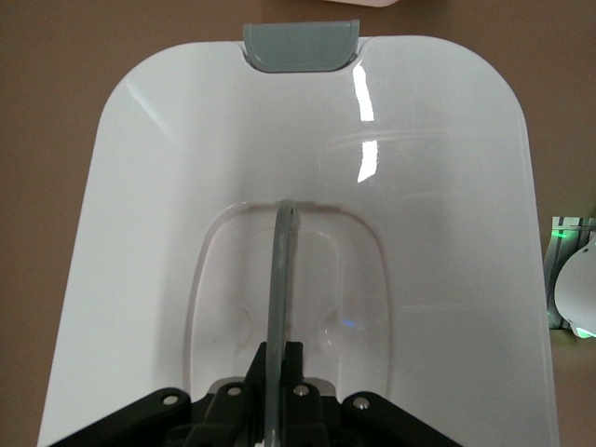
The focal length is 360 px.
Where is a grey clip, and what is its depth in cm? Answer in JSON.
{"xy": [318, 46], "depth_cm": 20.5}
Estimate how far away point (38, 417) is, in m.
0.432
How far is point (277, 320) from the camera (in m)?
0.148
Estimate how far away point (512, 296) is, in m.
0.178
